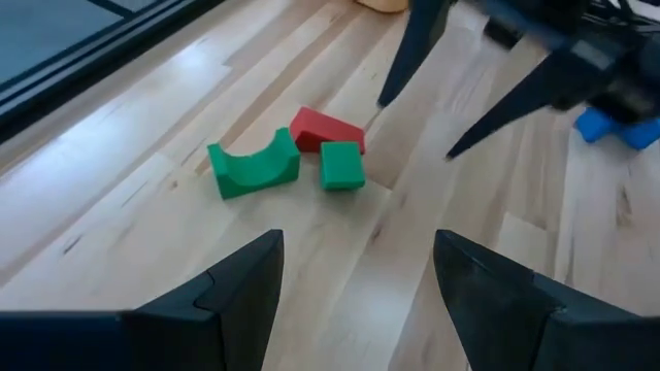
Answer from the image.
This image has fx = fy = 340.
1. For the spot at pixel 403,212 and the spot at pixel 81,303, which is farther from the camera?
spot at pixel 403,212
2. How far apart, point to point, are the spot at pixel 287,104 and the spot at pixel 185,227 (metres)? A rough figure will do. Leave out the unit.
0.14
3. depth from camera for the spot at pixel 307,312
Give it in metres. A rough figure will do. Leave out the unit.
0.21
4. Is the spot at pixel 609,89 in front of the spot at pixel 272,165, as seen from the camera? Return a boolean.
true
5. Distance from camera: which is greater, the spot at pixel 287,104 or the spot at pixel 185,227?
spot at pixel 287,104
